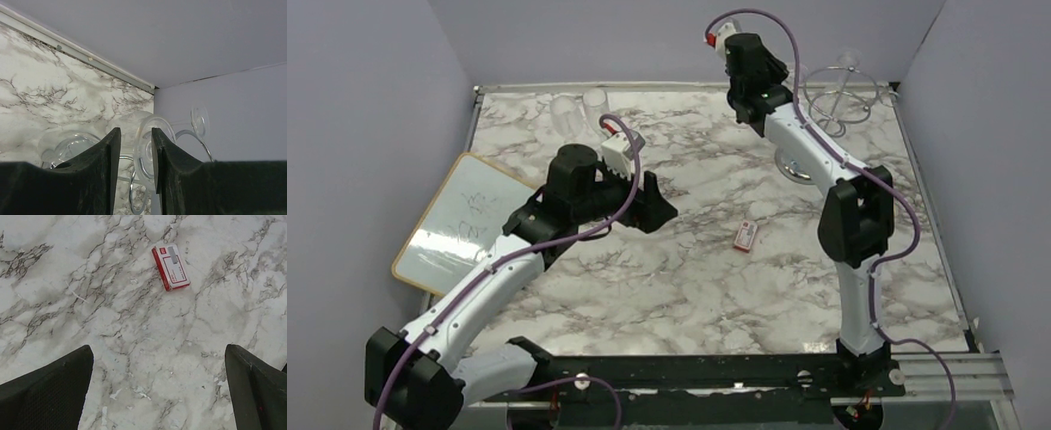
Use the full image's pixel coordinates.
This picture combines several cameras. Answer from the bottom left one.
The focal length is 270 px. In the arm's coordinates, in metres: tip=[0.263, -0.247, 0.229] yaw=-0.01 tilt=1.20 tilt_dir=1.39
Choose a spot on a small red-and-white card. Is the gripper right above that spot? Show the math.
Small red-and-white card: pixel (171, 267)
Where the gripper would land: (96, 377)
Gap right in the picture ≈ 0.094 m
Gap up in the picture ≈ 0.161 m
Picture right, in the arm's axes = (cos(yaw), sin(yaw)) = (cos(-0.01), sin(-0.01)) = (1.000, -0.010)
Picture up, in the arm's axes = (-sin(yaw), cos(yaw)) = (0.010, 1.000)
Move = gap right · picture right + gap up · picture up = 0.094 · (1.000, -0.010) + 0.161 · (0.010, 1.000) = (0.096, 0.160) m
Target = tip + move = (0.263, -0.247) + (0.096, 0.160) = (0.359, -0.087) m
Distance to move = √(0.096² + 0.160²) = 0.187 m
Lined up (within 0.02 m)? 0.187 ≥ 0.02, so no
